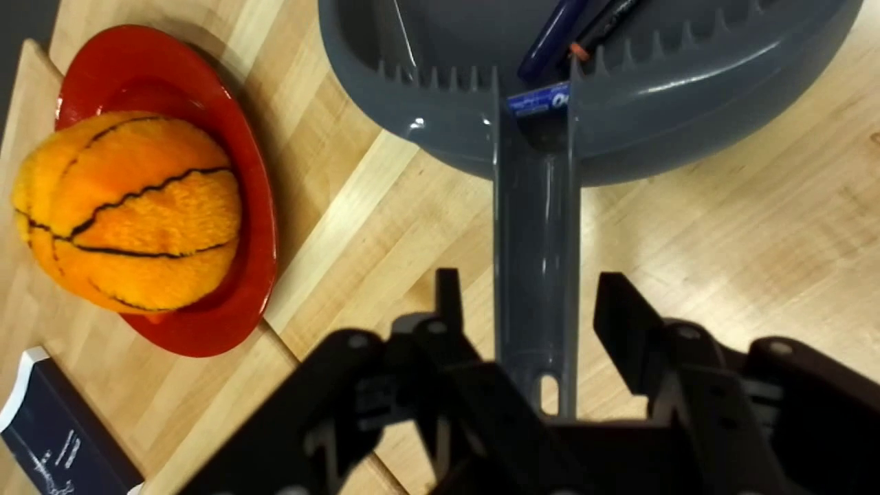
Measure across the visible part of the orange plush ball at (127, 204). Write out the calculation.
Real span ≈ 12.8 cm
Opposite edges: (127, 112), (127, 312)
Span in pixels = 312 − 112 = 200 px
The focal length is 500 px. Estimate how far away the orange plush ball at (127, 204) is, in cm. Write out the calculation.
Depth = focal length × real span ÷ span in pixels = 500 × 12.8 ÷ 200 = 32.0 cm
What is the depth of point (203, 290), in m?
0.344
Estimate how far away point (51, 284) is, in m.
0.549
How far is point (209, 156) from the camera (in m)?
0.329
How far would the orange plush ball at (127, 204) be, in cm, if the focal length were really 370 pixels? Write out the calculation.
Depth = focal length × real span ÷ span in pixels = 370 × 12.8 ÷ 200 = 23.7 cm
